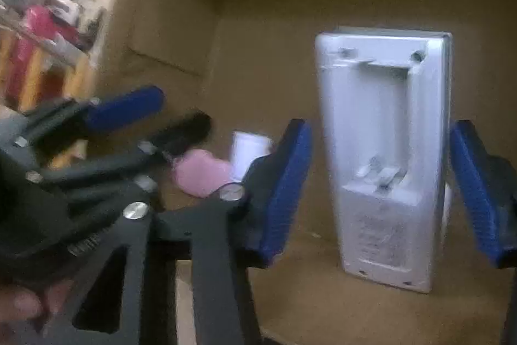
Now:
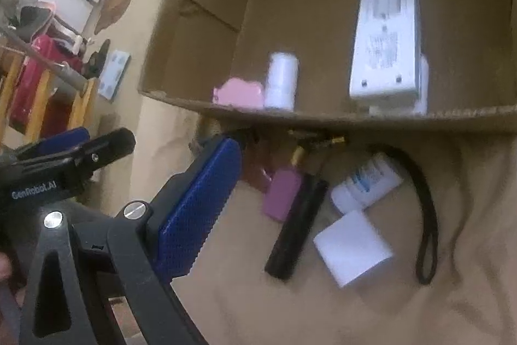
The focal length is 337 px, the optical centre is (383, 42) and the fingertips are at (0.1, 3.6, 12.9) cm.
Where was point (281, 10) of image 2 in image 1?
[256, 57]
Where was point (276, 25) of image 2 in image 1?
[251, 78]
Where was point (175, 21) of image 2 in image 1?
[117, 84]
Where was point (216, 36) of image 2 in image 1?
[173, 86]
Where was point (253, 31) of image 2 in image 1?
[222, 81]
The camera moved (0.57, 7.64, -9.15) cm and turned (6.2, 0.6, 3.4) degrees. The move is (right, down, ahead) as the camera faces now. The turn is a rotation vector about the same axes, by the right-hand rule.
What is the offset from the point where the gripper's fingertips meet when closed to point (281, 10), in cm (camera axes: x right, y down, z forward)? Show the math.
In image 1: (256, 57)
Lens distortion: small
With the camera's turn undone = (256, 57) rotated by (-6.2, -0.6, -3.4) degrees = (253, 102)
Parallax in y = 102 - 10 = 92 px
Pixels from centre = 102 - 42 = 60 px
Depth = (focal length × move down - pixels from centre × move ahead) / parallax = (337 × 7.64 - 60 × (-9.15)) / 92 = (2574.68 - (-549)) / 92 = 3123.68 / 92 = 34.0 cm
Right of the camera ≈ -10.6 cm
Down from the camera ≈ -3.4 cm
Offset = (right, down, depth) - fingertips = (-10.6, -3.4, 34.0) - (0.1, 3.6, 12.9) = (-10.7, -7.0, 21.1) cm
Between the fingers? no
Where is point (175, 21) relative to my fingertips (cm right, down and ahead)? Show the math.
In image 1: (117, 84)
Lens distortion: too large to triangulate
Estimated depth ≈ 26.0 cm
Right of the camera ≈ -18.6 cm
Down from the camera ≈ -1.9 cm
Offset = (right, down, depth) - fingertips = (-18.6, -1.9, 26.0) - (0.1, 3.6, 12.9) = (-18.7, -5.5, 13.1) cm
Between the fingers? no
